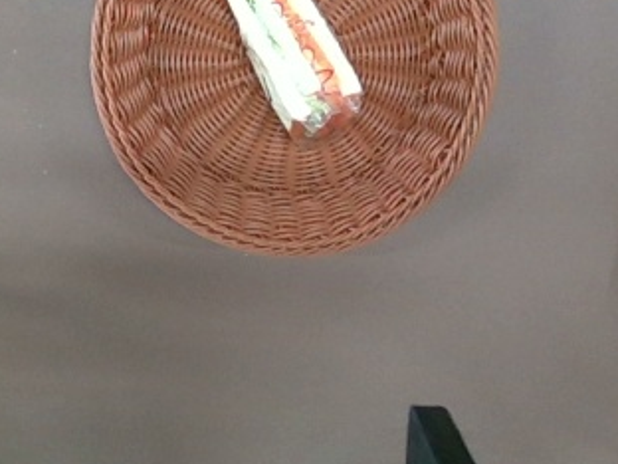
[request] Depth estimate for the surface at (165,100), please. Tell me briefly.
[reply] 58.9 cm or so.
[request] Distance of the surface at (333,381) from the lens? Tell me briefly.
[reply] Around 68.4 cm.
[request] Estimate the camera's range to the surface at (236,294). Tell me briefly.
[reply] Around 65.5 cm.
[request] Need depth of the surface at (555,284) from the camera. Tell me briefly.
[reply] 67.0 cm.
[request] Report the depth value at the surface at (389,10). Tell me briefly.
[reply] Around 58.1 cm.
[request] the depth at the surface at (418,334)? Tell me briefly.
[reply] About 67.6 cm.
